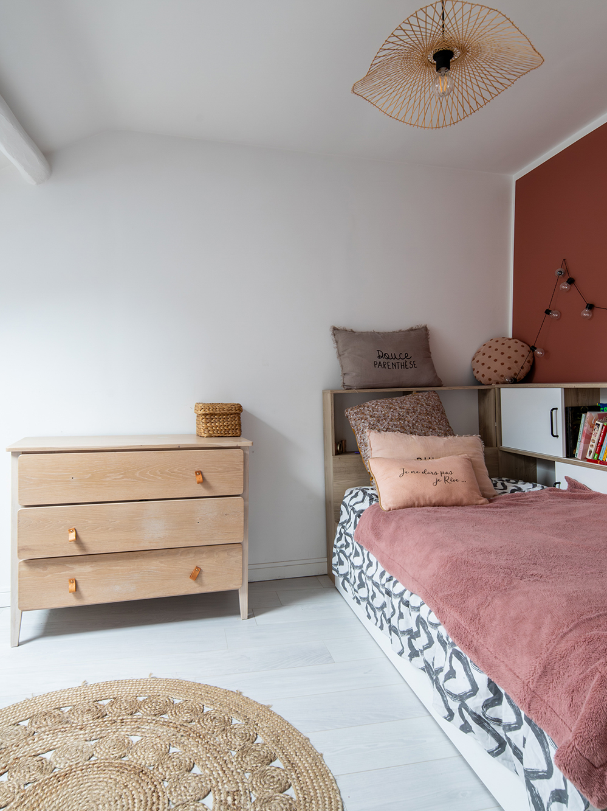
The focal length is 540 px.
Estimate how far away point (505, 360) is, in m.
3.05
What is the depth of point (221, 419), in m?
2.51
